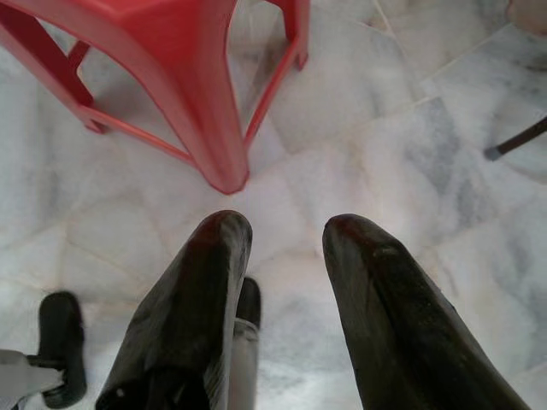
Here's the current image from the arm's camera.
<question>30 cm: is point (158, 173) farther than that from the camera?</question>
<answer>yes</answer>
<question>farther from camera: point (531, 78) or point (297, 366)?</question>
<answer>point (531, 78)</answer>
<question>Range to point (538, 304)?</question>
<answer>~66.1 cm</answer>
